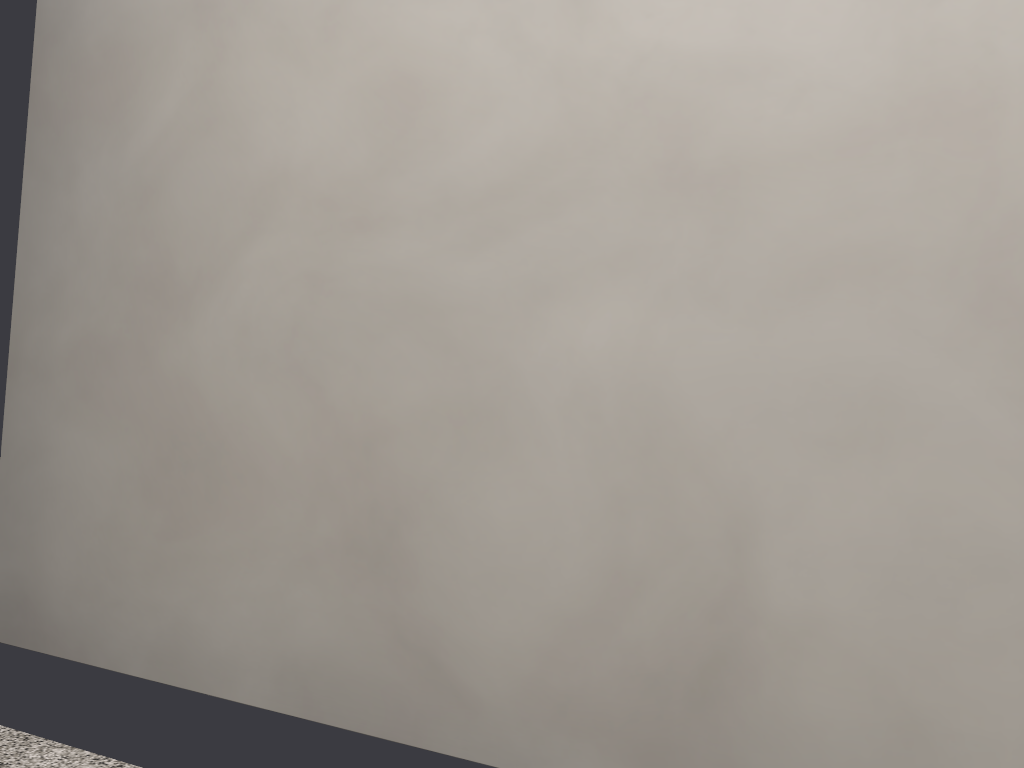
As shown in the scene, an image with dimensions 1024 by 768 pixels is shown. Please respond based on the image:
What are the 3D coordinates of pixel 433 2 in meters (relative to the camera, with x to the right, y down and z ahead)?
(-0.123, -0.600, 1.324)

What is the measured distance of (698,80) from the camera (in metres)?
1.18

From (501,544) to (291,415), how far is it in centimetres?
41.9

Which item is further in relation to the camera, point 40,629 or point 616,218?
point 40,629

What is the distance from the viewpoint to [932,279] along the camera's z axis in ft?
3.50

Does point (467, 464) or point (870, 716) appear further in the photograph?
point (467, 464)

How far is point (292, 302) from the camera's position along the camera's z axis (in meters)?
1.40

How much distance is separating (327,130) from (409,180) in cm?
17.9

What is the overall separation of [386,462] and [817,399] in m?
0.65

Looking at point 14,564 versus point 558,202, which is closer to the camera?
point 558,202

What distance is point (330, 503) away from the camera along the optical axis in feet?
4.47

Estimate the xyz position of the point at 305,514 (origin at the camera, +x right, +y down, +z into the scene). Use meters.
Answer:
(-0.339, 0.214, 1.379)

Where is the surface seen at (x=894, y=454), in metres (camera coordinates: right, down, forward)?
(0.490, 0.090, 1.078)

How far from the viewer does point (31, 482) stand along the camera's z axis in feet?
5.21

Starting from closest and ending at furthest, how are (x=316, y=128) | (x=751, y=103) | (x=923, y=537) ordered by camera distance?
(x=923, y=537) → (x=751, y=103) → (x=316, y=128)

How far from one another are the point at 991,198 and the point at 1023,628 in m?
0.53

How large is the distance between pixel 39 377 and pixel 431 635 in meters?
0.92

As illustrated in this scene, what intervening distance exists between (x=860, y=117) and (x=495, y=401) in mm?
633

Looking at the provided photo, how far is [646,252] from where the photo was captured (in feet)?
3.92

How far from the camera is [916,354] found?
1.07 meters

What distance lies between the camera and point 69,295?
1569 millimetres

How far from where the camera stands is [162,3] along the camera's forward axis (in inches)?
59.50

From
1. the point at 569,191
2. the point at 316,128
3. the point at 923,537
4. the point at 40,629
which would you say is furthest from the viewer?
the point at 40,629
